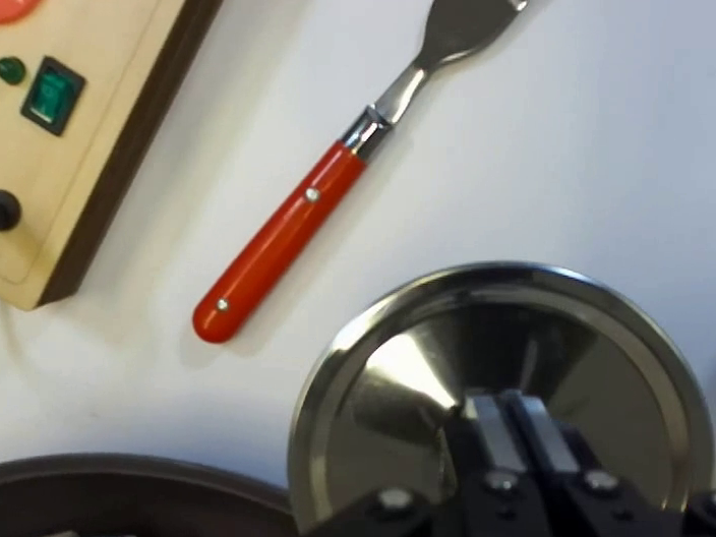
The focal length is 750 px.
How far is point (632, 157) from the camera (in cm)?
25.0
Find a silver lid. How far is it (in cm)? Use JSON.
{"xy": [503, 350], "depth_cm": 17.9}
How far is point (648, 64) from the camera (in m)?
0.24
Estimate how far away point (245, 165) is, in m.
0.27
